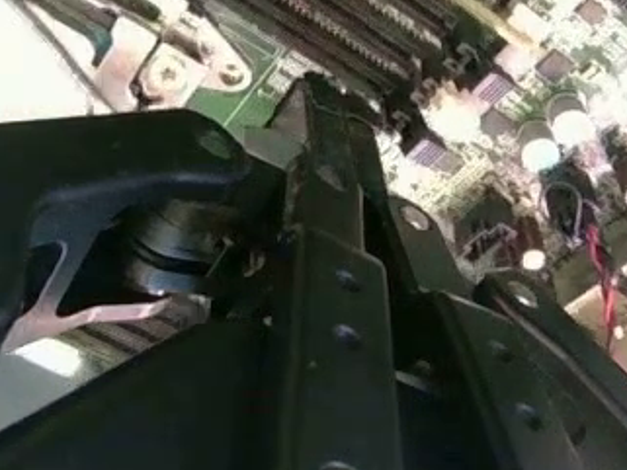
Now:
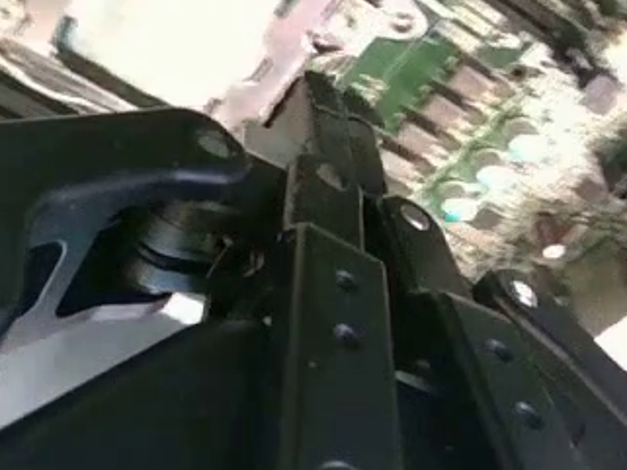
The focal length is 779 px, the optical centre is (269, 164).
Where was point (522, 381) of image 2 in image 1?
on the gripper
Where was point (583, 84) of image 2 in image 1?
[409, 144]
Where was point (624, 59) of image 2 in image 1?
[448, 121]
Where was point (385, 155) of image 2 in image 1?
hidden
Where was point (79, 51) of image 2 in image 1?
out of view
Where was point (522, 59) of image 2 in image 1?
hidden
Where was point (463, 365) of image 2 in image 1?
on the gripper
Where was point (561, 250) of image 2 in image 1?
hidden
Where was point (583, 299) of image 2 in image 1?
hidden
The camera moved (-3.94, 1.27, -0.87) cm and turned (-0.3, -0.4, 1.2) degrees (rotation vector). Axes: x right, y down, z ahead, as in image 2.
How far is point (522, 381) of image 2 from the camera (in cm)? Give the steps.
Same point in image 1: it moves with the camera, so can't triangulate
Depth ≈ 8.7 cm
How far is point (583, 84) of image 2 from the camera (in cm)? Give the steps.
Same point in image 1: (409, 144)
Lens distortion: small
Corrected for the turn = (409, 144) rotated by (0.3, 0.4, -1.2) degrees = (414, 137)
Disparity in x = 414 - 583 = -169 px
Pixels from centre = 414 - 269 = 145 px
Depth = (focal length × move right - pixels from centre × move ahead) / disparity = (779 × (-3.94) - 145 × (-0.87)) / (-169) = (-3069.26 - (-126.15)) / (-169) = -2943.11 / (-169) = 17.4 cm
